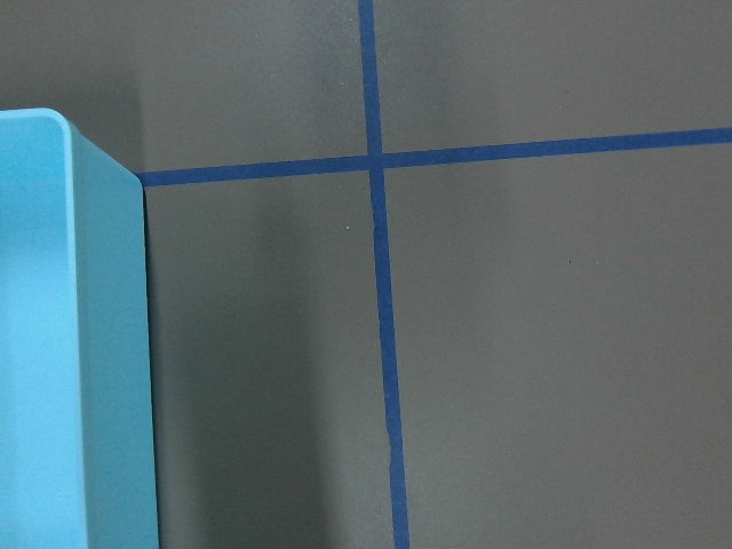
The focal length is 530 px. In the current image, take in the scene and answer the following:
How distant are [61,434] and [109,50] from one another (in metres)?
0.275

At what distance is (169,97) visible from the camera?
37.8cm

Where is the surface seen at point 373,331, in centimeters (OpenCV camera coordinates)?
(0.5, 4.1, 36.7)

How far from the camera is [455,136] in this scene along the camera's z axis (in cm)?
37.2

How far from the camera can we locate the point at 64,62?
15.02 inches

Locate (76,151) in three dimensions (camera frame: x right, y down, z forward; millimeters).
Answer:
(-152, -63, 276)

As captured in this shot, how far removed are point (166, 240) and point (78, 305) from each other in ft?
0.372

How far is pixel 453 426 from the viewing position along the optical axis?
0.363m

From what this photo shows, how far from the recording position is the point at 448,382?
1.196 ft

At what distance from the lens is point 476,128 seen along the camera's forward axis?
0.371 metres

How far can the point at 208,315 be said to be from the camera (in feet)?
1.215

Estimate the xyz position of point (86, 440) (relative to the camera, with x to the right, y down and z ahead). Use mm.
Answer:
(-140, 84, 263)

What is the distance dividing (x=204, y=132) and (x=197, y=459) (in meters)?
0.230

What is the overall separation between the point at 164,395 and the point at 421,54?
0.301m

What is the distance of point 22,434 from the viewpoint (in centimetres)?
36.7

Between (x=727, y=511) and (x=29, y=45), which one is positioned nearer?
(x=727, y=511)

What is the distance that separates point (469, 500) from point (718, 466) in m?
0.171

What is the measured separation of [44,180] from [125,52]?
0.356 feet

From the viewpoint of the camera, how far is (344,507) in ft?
1.189
